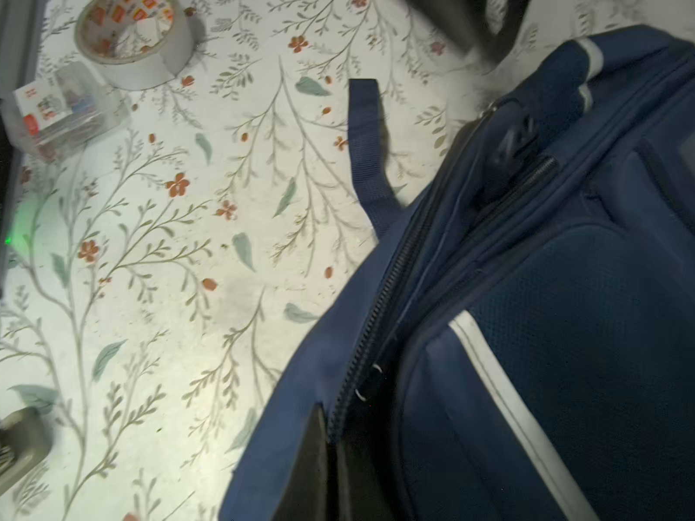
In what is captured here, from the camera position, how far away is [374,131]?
232 mm

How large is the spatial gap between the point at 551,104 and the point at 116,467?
32.0 centimetres

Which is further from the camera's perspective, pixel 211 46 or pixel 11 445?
pixel 211 46

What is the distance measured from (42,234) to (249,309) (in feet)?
0.565

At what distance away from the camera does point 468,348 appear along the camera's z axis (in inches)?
5.26

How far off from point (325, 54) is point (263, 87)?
0.064 metres

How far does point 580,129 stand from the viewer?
169 millimetres

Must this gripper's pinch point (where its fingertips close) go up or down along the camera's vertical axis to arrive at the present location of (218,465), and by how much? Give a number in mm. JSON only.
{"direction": "down", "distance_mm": 66}

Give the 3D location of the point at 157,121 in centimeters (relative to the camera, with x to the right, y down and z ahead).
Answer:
(-16.1, -11.0, 23.9)

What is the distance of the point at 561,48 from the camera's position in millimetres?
174

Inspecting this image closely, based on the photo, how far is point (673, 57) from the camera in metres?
0.185

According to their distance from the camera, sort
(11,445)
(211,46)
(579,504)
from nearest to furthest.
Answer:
(579,504) → (11,445) → (211,46)

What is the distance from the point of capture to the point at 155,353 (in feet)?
0.622

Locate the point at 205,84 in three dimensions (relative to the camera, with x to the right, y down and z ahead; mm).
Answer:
(-126, -146, 249)

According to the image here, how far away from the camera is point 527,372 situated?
0.136 m

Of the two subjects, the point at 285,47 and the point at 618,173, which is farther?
the point at 285,47

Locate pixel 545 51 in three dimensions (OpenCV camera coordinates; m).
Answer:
(0.174, -0.174, 0.263)

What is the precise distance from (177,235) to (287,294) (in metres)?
0.094

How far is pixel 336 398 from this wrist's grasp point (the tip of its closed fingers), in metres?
0.019

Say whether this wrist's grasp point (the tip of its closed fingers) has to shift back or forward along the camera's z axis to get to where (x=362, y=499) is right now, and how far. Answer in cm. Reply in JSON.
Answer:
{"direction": "back", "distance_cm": 3.6}

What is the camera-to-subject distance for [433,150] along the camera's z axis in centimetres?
23.4

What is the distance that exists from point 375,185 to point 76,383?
238 millimetres

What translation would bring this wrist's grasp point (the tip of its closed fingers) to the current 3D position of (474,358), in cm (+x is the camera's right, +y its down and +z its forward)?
(6.1, -0.8, 3.8)

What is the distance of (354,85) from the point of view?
248 millimetres

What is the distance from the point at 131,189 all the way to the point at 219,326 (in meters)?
0.129

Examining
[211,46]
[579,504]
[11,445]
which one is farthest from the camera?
[211,46]
